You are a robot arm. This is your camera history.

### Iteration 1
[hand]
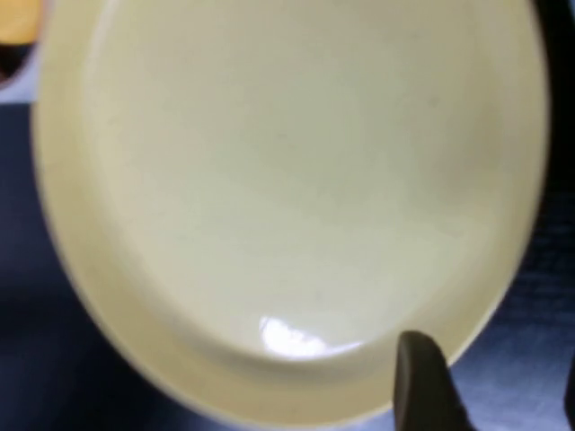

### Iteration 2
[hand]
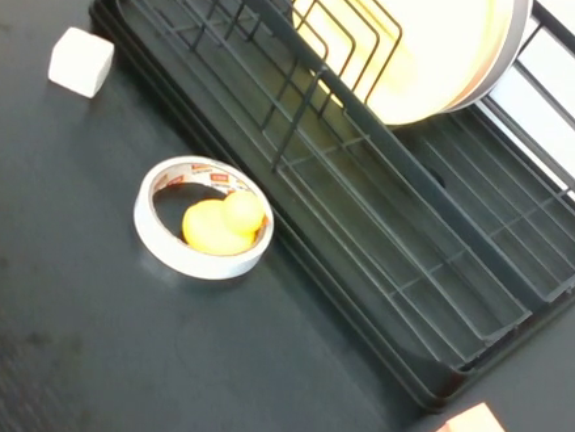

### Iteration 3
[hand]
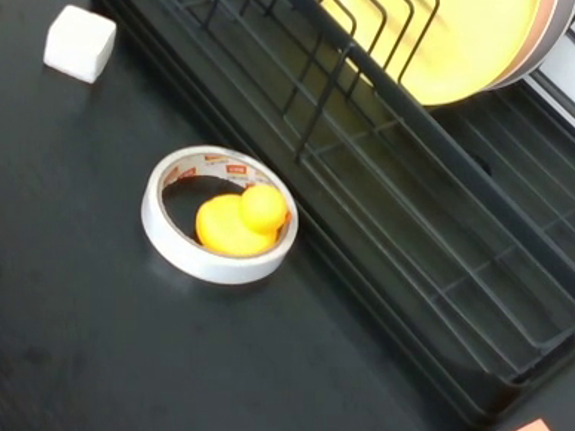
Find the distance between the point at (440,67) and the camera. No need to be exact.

Roughly 67 centimetres

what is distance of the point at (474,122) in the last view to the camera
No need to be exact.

Roughly 71 centimetres

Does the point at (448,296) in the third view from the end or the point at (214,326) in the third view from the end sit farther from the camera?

The point at (214,326) in the third view from the end

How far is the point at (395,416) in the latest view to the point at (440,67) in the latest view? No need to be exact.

Roughly 28 centimetres

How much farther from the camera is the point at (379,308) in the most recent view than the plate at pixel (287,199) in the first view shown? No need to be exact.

36 centimetres

